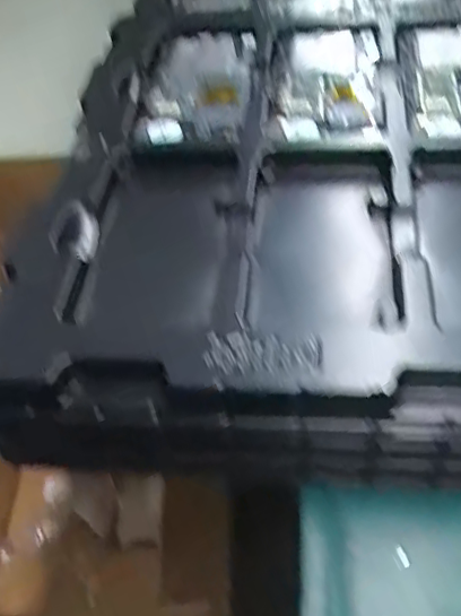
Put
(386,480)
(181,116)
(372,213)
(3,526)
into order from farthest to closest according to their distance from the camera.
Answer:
1. (3,526)
2. (181,116)
3. (372,213)
4. (386,480)

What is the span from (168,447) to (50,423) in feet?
0.17

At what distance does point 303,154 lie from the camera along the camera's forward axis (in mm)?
364

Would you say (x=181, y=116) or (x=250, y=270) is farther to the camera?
(x=181, y=116)

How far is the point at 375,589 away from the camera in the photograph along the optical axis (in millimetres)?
272

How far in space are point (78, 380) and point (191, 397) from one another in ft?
0.16

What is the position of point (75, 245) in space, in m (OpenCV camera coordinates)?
(-0.076, -0.030, 0.324)

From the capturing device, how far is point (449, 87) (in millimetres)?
377

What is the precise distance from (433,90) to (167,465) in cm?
25.5

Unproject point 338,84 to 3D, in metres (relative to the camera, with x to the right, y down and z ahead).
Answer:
(0.065, -0.134, 0.390)

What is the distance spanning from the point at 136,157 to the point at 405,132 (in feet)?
0.48

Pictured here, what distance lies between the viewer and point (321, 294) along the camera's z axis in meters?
0.37

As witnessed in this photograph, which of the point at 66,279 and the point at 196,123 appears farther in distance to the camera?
the point at 196,123

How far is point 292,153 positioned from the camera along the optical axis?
0.36 metres

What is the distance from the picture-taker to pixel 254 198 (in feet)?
1.12

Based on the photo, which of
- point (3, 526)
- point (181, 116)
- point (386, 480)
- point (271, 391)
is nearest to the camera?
point (271, 391)

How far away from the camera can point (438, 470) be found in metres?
0.29

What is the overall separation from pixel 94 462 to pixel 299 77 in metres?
0.25

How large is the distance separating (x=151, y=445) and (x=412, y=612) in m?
0.13

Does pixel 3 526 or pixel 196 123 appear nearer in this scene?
pixel 196 123

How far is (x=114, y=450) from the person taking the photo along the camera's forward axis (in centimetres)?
30.3

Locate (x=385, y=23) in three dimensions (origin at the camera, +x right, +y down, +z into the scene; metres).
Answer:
(0.100, -0.183, 0.417)

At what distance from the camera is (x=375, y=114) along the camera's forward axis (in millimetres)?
364
